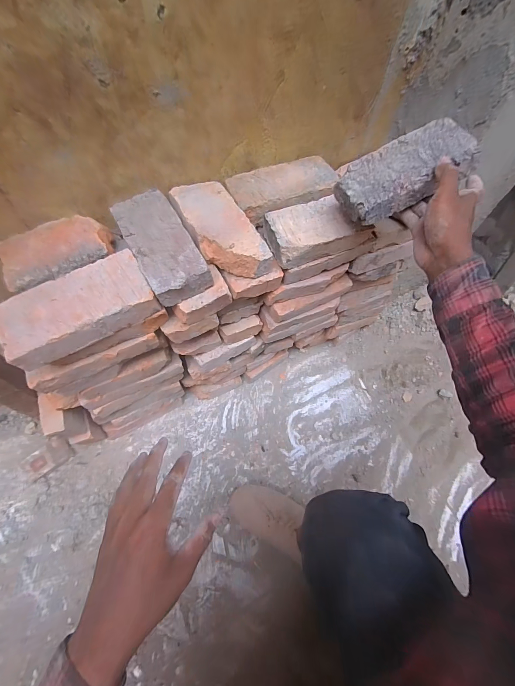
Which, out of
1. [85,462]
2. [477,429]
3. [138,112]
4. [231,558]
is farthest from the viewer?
[85,462]

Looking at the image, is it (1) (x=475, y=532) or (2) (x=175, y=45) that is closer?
(1) (x=475, y=532)

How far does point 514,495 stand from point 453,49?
2.082 ft

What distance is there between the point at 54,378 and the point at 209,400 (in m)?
0.398

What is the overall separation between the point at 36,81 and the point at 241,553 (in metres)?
0.815

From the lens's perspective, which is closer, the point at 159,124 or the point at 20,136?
the point at 20,136

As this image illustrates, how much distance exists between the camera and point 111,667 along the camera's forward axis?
0.709ft

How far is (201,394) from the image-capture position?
775 mm

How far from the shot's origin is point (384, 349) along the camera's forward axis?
89.6cm

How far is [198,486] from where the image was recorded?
690mm

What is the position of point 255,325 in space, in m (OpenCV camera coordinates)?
(-0.003, -0.034, 0.584)

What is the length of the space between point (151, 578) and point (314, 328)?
1.885 ft

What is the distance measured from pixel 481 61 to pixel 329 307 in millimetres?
436

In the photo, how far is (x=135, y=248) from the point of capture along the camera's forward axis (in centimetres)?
42.3

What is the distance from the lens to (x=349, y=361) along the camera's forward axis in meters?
0.868

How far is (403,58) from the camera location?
0.484 meters

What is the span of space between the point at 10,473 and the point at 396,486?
91.5 centimetres

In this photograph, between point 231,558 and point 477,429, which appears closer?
point 477,429

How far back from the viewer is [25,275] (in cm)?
39.5

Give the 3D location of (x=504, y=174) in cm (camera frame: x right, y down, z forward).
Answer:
(52.0, -35.5, 63.4)

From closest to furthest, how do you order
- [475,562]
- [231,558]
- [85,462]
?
[475,562] < [231,558] < [85,462]

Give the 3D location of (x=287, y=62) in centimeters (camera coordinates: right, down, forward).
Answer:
(4.2, -38.9, 41.7)

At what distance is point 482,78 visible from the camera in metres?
0.453
